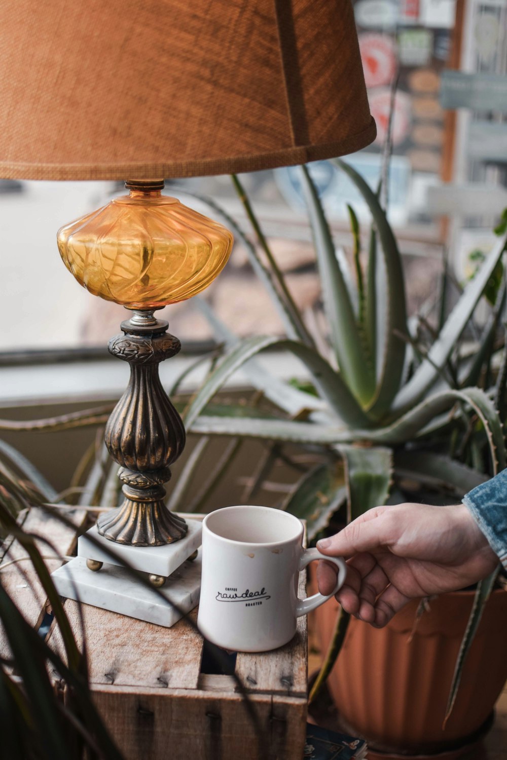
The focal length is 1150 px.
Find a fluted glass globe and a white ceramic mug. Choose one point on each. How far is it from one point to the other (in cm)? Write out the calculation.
Fluted glass globe: pixel (144, 251), depth ≈ 88.9 cm
White ceramic mug: pixel (254, 577), depth ≈ 87.8 cm
Difference in the image plane ≈ 26.5 cm
Depth difference = 88.9 − 87.8 = 1.1 cm
Total distance = √(difference in the image plane² + depth difference²) = √(26.5² + 1.1²) = 26.5 cm
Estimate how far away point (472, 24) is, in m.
1.683
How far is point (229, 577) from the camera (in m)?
0.882
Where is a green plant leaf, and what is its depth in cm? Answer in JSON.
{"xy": [389, 299], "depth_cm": 123.5}
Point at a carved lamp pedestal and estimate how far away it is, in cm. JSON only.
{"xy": [143, 417], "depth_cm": 95.5}
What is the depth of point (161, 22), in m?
0.750
